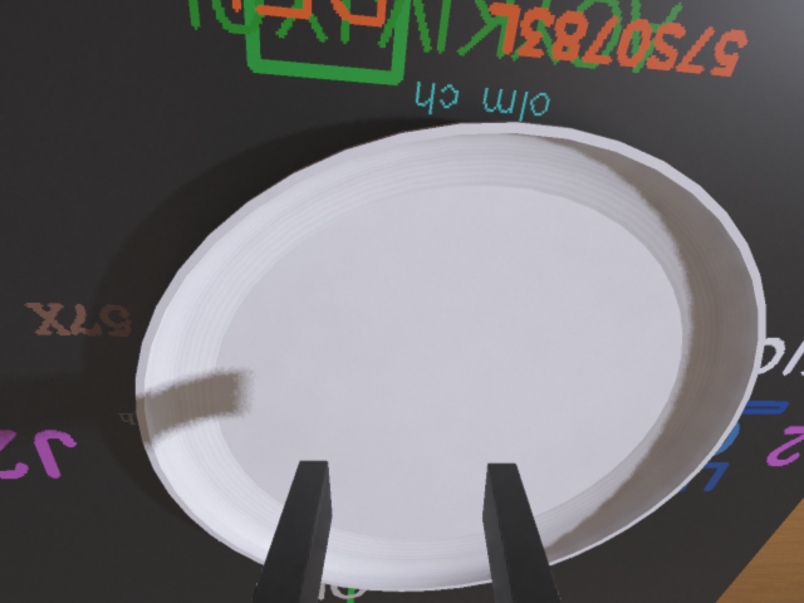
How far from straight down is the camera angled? Approx. 34°
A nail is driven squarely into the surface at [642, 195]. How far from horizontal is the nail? Approx. 64°
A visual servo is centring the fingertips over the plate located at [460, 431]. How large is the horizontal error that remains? Approx. 2.7 centimetres
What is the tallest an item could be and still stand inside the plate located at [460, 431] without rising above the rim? Approx. 1.0 centimetres
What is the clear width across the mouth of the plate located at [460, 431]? Approx. 16.5 centimetres
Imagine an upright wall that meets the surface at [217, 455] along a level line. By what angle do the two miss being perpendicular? Approx. 18°
